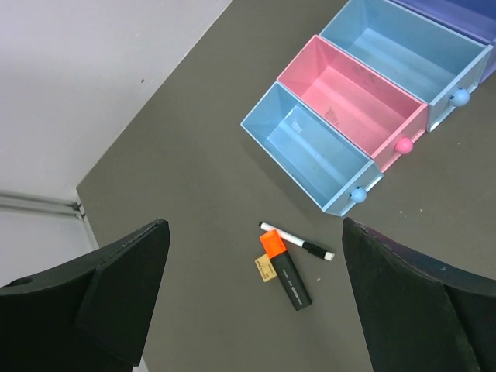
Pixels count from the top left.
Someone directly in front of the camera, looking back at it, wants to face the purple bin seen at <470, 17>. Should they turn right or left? left
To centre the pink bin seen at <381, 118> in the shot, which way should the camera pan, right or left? right
